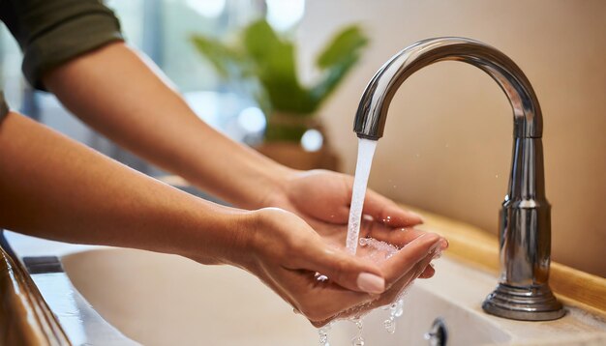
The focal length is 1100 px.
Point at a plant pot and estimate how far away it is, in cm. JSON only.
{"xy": [293, 143], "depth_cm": 181.1}
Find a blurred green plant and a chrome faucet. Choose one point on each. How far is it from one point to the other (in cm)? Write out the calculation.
Blurred green plant: pixel (281, 75), depth ≈ 180.1 cm
Chrome faucet: pixel (524, 173), depth ≈ 108.5 cm
Offset across the image ≈ 30.1 cm
Depth offset = 180.1 - 108.5 = 71.6 cm
Total distance = √(offset across the image² + depth offset²) = √(30.1² + 71.6²) = 77.7 cm
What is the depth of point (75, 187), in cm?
97.0
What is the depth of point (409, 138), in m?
1.466
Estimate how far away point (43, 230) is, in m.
0.986
